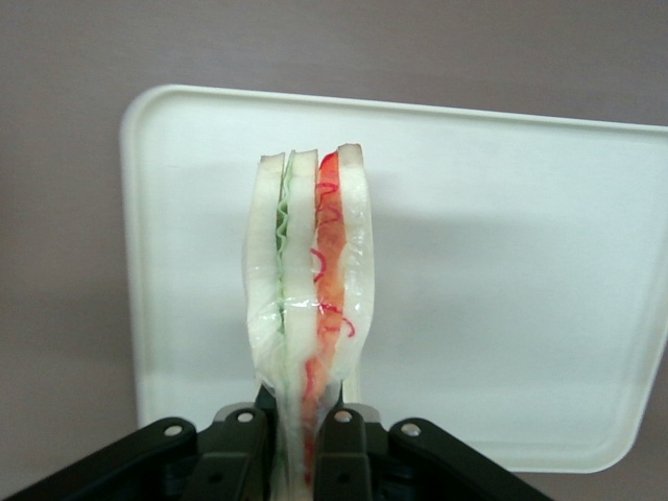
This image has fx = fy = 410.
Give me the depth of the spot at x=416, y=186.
10.6 inches

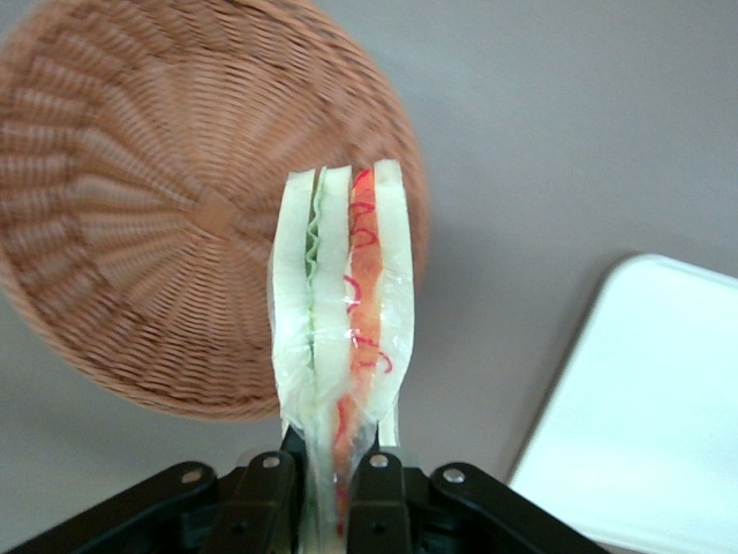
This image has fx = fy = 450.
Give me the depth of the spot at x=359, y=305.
5.8 inches

